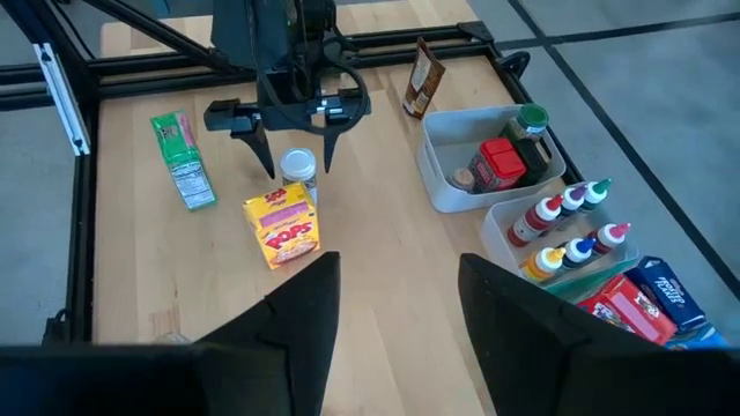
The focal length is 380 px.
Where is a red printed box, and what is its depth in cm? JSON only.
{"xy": [620, 304], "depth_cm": 40.5}
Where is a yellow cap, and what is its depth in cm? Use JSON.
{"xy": [556, 254], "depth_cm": 44.5}
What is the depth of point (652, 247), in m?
1.594
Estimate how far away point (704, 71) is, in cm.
223.5
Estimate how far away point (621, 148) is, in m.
1.856
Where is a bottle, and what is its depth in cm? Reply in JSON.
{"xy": [298, 160], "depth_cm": 46.6}
